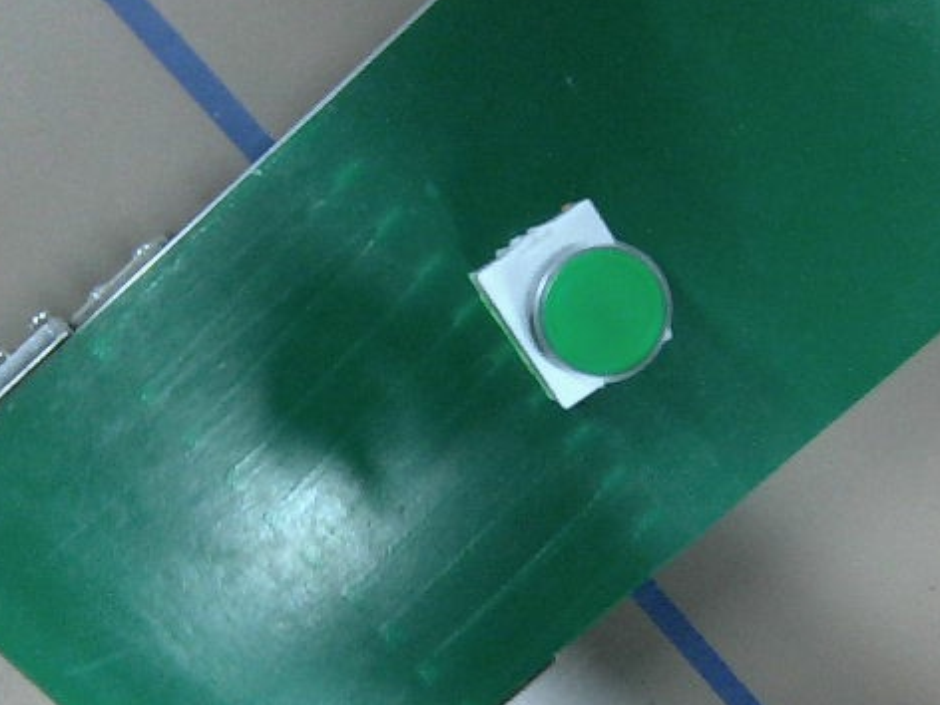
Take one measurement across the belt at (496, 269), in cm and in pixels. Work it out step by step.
Actual size ≈ 14.7 cm
Opposite edges: (337, 89), (717, 519)
Apparent size = √((717 - 337)² + (519 - 89)²) = 574 px
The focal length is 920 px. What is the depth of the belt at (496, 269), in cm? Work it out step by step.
Depth = focal length · actual size / apparent size = 920 · 14.7 / 574 = 23.6 cm
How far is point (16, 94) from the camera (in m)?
0.278
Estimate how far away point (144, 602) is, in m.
0.244
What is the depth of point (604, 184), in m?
0.231
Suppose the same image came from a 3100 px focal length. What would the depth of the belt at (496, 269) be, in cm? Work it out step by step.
Depth = focal length · actual size / apparent size = 3100 · 14.7 / 574 = 79.4 cm
